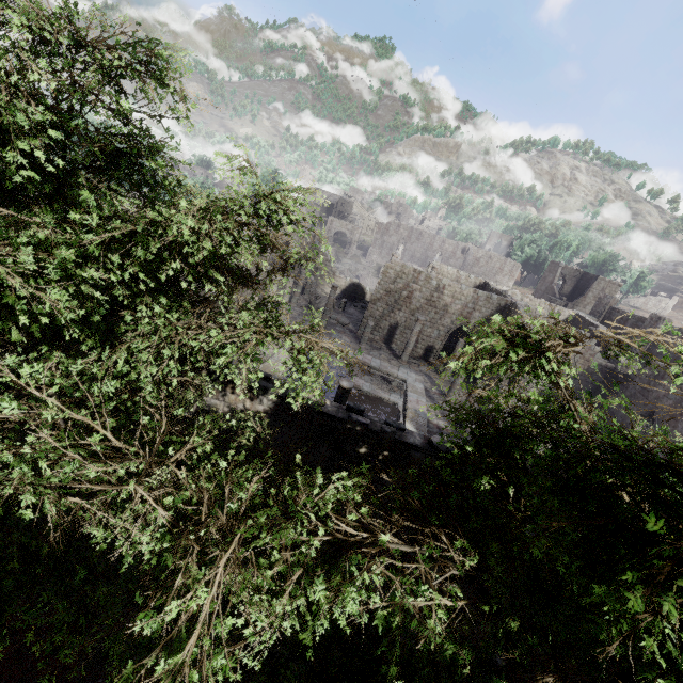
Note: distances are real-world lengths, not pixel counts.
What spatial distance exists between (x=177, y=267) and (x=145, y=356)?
1.64 meters

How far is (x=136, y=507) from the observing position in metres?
4.19

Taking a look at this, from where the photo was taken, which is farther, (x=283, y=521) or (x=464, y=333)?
(x=464, y=333)

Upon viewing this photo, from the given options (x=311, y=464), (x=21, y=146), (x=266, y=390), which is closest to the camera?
(x=21, y=146)

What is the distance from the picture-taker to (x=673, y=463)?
266cm

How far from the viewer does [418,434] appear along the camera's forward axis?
1041cm

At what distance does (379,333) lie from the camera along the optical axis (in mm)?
29672

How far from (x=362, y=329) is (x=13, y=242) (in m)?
26.2

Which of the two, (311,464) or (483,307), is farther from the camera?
(483,307)

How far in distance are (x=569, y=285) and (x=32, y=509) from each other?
5645 cm

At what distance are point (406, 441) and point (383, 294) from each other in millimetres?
19388

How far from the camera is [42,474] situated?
3955 millimetres

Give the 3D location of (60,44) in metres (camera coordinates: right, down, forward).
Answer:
(-3.55, -3.76, 4.32)

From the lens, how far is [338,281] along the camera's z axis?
38.6 metres

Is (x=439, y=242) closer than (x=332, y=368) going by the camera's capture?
No

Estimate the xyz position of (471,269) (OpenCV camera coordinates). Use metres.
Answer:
(27.15, -15.08, 71.50)

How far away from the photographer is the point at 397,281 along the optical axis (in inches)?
1093

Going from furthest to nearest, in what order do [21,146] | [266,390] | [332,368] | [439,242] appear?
[439,242]
[332,368]
[266,390]
[21,146]

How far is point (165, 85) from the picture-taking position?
5.12m

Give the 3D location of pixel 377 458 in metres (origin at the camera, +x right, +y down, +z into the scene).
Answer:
(1.07, 3.51, 10.27)

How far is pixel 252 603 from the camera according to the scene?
3232 mm

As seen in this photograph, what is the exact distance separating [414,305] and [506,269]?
168ft

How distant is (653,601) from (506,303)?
2722cm
